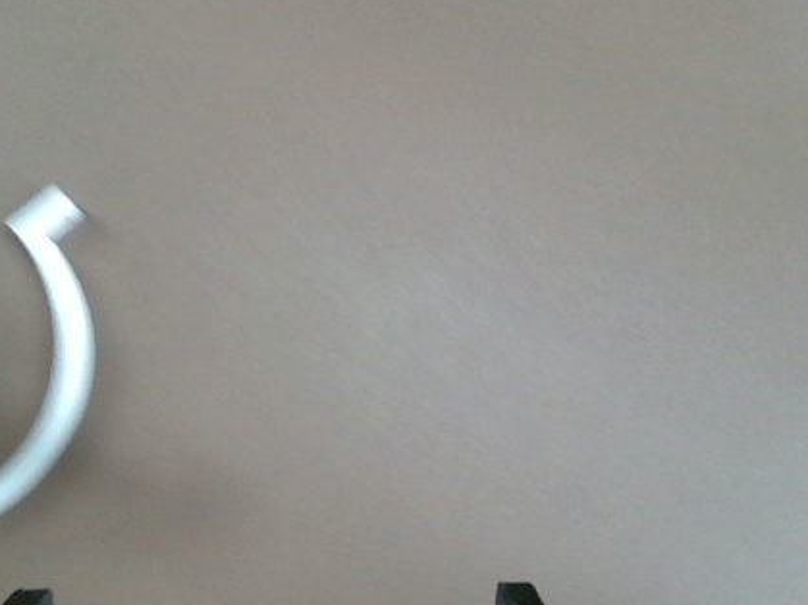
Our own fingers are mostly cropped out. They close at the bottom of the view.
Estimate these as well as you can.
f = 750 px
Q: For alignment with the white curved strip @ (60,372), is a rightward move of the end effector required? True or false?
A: false
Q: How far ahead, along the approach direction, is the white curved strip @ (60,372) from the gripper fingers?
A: 0.16 m
